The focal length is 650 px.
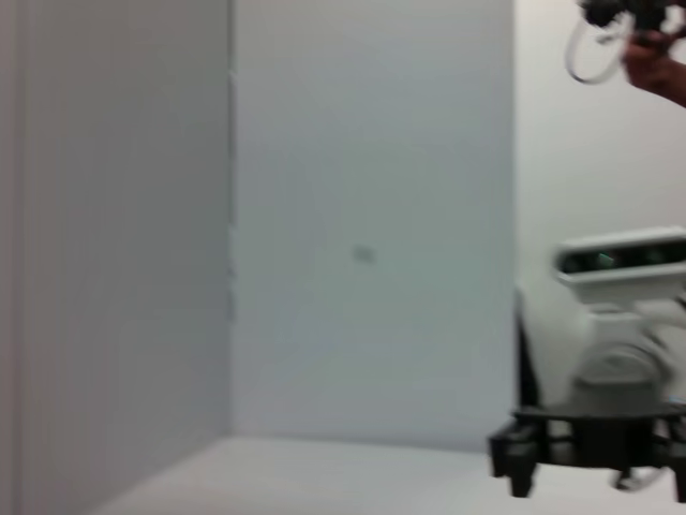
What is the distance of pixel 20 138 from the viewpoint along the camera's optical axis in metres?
0.567

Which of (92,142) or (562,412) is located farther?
(92,142)

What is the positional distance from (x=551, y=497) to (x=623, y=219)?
3.635ft

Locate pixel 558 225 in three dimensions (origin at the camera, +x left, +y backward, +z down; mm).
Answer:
(-556, -1637, -86)

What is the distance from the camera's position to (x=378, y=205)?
35.03 inches

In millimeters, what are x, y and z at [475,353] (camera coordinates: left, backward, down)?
(-185, -866, 124)

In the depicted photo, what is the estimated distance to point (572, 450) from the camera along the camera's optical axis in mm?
403

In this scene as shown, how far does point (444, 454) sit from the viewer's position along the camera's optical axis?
835mm

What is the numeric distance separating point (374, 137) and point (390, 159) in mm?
37

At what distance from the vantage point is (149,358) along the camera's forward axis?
75.2cm

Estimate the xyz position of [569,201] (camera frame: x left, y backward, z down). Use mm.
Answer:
(-584, -1642, -148)

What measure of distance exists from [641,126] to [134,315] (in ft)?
4.480

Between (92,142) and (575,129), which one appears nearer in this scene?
(92,142)

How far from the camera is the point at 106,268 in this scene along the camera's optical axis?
0.681 metres

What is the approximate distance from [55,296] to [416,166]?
48.6 cm

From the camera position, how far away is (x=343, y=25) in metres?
0.898

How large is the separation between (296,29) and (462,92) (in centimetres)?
24.5

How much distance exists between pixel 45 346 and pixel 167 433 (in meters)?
0.241

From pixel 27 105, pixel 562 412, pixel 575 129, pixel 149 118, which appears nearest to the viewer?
pixel 562 412

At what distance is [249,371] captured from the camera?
0.906 metres

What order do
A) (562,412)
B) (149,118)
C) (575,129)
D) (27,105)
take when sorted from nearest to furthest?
(562,412), (27,105), (149,118), (575,129)

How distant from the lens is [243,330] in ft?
2.977

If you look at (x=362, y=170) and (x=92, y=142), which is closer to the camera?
(x=92, y=142)
